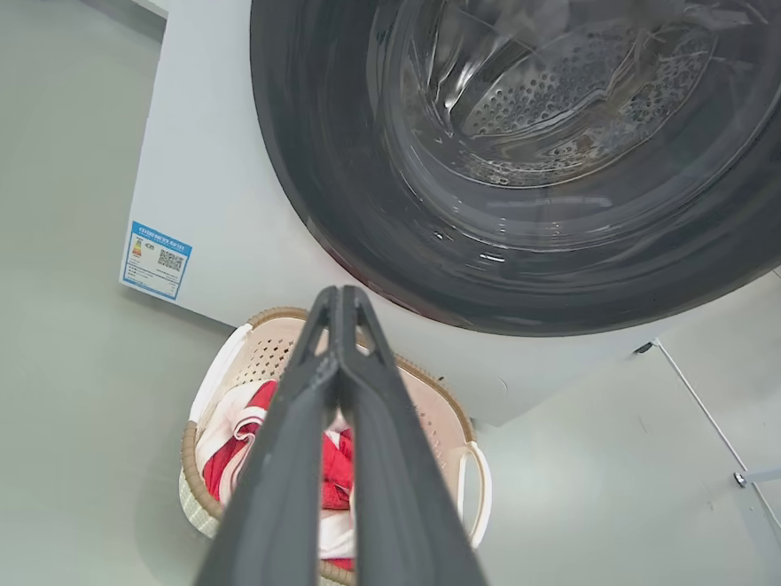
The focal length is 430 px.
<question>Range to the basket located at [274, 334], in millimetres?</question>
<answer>About 499 millimetres from the camera.</answer>
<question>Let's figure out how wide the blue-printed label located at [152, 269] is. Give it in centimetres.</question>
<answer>My estimate is 7.0 centimetres.</answer>
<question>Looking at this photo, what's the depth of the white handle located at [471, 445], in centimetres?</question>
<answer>The camera is 48.9 centimetres from the white handle located at [471, 445].</answer>
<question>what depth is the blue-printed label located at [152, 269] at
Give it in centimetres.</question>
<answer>Estimated at 52.3 centimetres.</answer>
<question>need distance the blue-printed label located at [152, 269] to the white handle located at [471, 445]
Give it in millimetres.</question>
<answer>Estimated: 428 millimetres.</answer>
